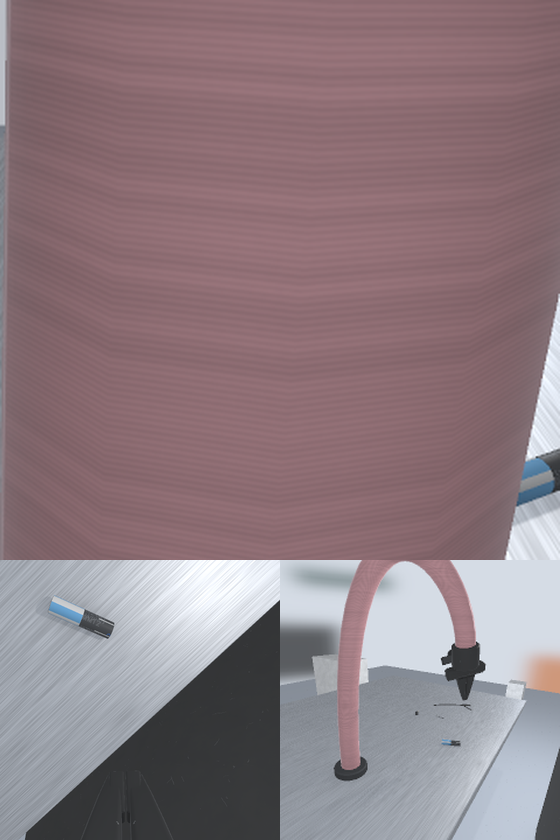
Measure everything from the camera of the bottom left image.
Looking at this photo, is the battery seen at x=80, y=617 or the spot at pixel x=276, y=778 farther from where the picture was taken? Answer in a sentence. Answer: That would be the spot at pixel x=276, y=778.
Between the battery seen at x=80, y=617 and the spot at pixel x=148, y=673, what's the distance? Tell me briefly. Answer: About 0.103m.
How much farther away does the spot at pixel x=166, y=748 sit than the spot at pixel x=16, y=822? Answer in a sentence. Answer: The spot at pixel x=166, y=748 is farther by 0.296m.
